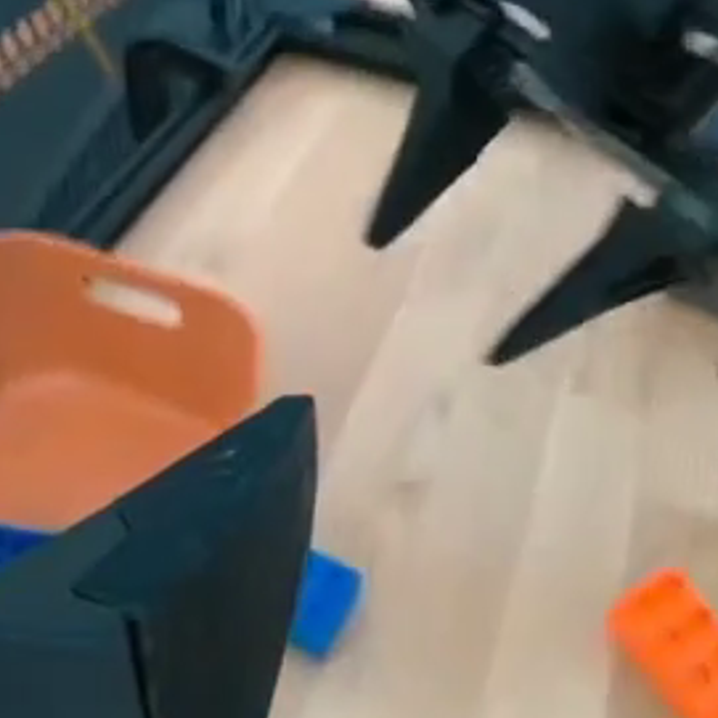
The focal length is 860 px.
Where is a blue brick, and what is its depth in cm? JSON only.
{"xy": [332, 584], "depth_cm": 33.1}
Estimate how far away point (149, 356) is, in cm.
38.2
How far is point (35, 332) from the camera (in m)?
0.381
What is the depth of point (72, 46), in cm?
215.3
